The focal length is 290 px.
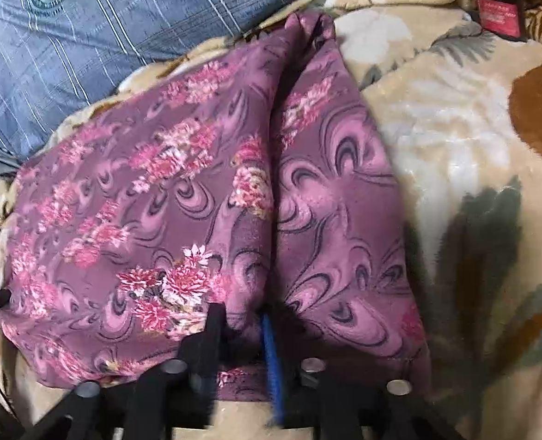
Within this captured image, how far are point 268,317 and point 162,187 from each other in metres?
0.103

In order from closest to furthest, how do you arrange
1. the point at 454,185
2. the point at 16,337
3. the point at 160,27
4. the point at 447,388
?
1. the point at 447,388
2. the point at 454,185
3. the point at 16,337
4. the point at 160,27

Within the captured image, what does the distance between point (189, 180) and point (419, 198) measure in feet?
0.397

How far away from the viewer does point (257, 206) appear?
0.122m

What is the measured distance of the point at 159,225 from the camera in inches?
5.92

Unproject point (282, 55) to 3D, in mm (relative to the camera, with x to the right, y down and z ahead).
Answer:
(10, -104, 159)

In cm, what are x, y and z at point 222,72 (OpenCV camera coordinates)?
(-3.4, -11.4, 19.6)

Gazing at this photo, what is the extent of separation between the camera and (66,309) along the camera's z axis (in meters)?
0.156

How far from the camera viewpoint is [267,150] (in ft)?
0.456

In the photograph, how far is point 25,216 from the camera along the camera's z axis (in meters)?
0.240

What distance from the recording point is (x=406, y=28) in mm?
190

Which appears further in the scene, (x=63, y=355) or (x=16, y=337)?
(x=16, y=337)

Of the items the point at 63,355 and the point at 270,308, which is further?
the point at 63,355

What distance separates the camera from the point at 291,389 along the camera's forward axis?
70mm

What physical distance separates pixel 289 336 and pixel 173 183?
0.359 ft

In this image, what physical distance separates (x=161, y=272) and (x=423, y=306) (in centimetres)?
12.6

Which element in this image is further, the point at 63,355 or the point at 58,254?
the point at 58,254

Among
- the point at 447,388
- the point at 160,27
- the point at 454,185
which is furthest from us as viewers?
the point at 160,27

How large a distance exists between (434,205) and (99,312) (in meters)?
0.192

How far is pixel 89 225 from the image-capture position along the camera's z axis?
0.179 meters

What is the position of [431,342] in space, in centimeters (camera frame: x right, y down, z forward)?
(6.7, 4.8, 9.4)

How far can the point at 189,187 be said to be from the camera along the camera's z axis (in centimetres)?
15.3

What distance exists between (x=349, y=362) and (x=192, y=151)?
0.468 ft
